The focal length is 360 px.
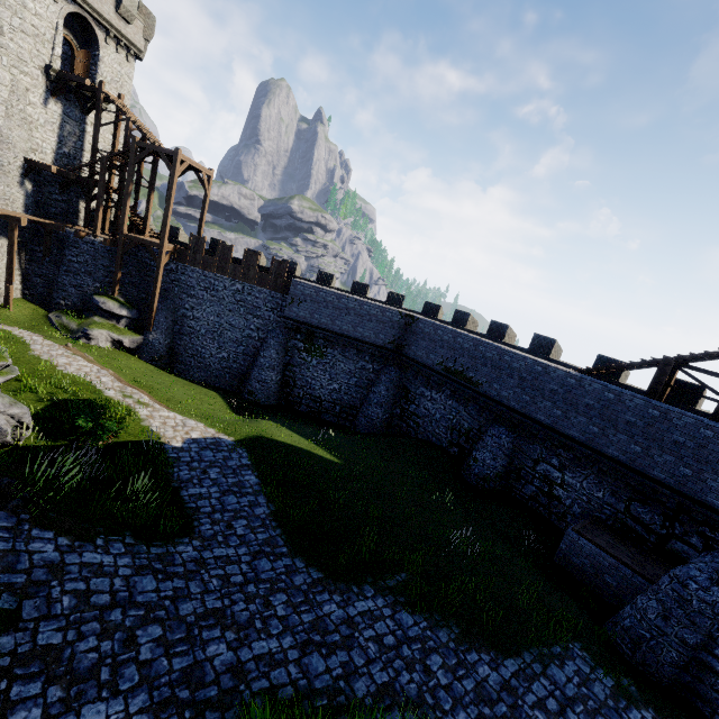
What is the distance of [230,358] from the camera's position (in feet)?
85.2

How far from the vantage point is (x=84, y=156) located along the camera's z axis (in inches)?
1075

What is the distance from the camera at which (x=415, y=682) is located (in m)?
7.81

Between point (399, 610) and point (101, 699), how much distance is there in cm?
644

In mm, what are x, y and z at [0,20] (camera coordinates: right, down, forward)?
(-20312, -19168, 20344)

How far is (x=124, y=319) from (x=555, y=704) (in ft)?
93.9

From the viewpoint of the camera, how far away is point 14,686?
17.6 ft

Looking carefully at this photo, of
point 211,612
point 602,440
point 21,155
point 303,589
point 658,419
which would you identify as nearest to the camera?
point 211,612

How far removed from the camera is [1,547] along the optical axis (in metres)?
6.68

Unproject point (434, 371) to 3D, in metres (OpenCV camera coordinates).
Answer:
(4.44, 0.70, 21.38)

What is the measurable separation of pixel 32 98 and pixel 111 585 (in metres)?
30.7

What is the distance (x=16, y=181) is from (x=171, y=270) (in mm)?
10241

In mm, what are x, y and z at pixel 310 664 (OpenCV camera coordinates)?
(-1004, 6264, 7383)

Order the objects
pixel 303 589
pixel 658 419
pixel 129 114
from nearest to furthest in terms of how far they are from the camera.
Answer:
pixel 303 589
pixel 658 419
pixel 129 114

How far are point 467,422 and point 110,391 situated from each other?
693 inches

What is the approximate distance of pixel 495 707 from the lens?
7.86 metres

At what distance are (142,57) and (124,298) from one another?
66.6 feet

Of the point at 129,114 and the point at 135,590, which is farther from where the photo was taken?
the point at 129,114

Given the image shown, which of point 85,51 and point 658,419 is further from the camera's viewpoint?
point 85,51

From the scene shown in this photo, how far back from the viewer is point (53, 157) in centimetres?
2517

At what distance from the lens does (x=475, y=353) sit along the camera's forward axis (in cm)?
1923

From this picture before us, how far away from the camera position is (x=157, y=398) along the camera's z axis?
60.7 feet
